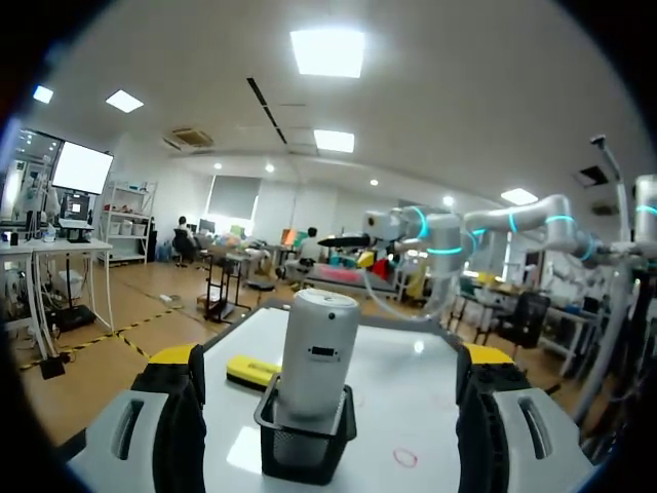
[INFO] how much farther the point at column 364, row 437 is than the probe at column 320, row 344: 0.3 feet.
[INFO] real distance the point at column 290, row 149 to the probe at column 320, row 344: 13.5 feet.
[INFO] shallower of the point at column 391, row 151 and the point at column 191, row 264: The point at column 391, row 151.
